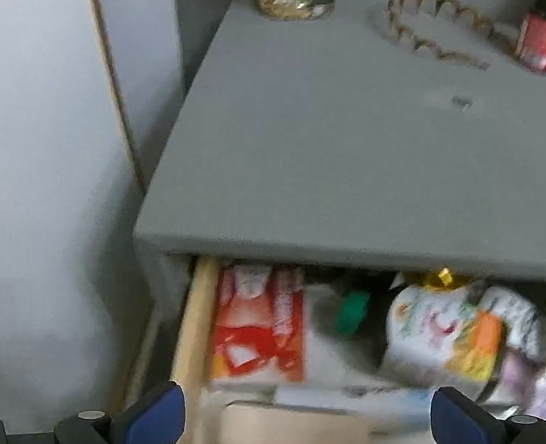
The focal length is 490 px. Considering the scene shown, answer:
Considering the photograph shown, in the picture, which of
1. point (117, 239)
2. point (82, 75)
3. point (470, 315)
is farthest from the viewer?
point (117, 239)

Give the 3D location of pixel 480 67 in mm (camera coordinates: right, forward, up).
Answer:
(223, 492, 174)

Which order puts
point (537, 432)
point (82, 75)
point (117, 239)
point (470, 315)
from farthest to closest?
point (117, 239) → point (82, 75) → point (470, 315) → point (537, 432)

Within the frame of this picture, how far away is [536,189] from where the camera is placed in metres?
0.35

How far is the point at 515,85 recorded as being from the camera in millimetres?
471

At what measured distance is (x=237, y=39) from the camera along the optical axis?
51.8 cm

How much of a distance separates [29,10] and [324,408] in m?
0.40

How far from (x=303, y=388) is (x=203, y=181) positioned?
6.60 inches

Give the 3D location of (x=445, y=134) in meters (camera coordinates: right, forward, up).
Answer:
(0.143, 0.395, 0.075)

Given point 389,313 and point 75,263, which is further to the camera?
point 75,263

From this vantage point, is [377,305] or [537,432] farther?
[377,305]

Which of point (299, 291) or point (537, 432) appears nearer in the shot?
point (537, 432)

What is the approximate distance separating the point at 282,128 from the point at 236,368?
189mm

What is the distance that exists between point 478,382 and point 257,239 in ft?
0.63

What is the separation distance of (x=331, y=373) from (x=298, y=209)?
136 mm

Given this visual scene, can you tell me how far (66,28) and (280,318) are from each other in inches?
13.06

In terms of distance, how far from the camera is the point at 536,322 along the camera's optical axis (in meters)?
0.36

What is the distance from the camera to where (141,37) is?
57.0cm

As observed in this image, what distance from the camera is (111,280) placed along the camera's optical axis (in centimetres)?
58.1

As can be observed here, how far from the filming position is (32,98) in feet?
1.25

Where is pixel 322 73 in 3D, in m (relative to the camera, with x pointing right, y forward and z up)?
(0.045, 0.462, 0.143)

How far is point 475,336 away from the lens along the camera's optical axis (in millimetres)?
342

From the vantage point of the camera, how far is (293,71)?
0.46m
